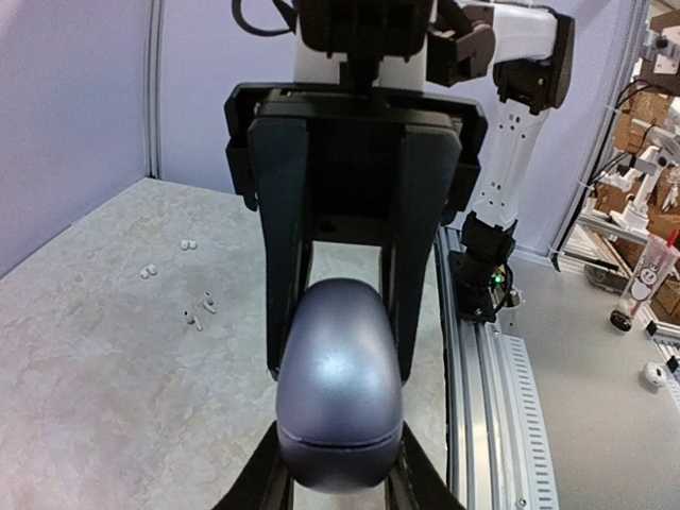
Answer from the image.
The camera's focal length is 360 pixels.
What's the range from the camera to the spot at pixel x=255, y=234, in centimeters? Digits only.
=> 65.9
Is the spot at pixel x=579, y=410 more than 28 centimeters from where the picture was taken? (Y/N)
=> Y
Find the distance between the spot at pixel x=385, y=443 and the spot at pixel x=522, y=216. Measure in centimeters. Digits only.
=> 80.6
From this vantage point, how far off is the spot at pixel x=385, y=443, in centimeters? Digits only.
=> 6.3
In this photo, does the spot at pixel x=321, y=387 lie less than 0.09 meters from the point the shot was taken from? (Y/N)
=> Y
